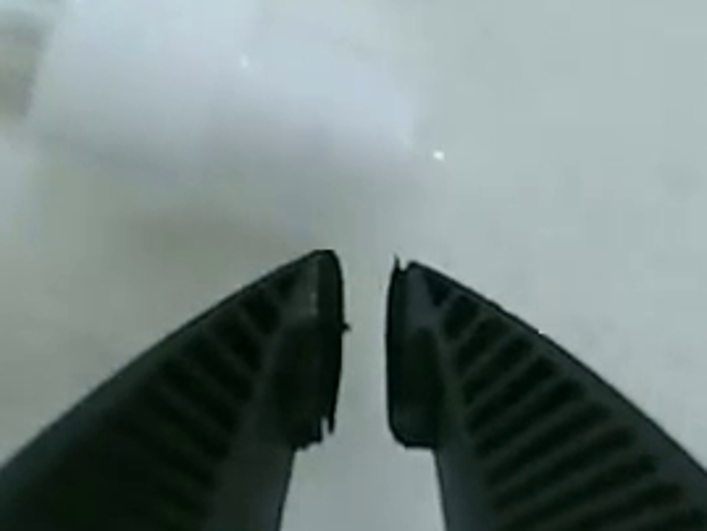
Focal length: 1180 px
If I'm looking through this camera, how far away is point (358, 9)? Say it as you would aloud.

Fifteen centimetres.

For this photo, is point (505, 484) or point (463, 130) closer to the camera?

Point (505, 484).

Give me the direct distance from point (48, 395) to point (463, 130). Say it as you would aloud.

Six centimetres.

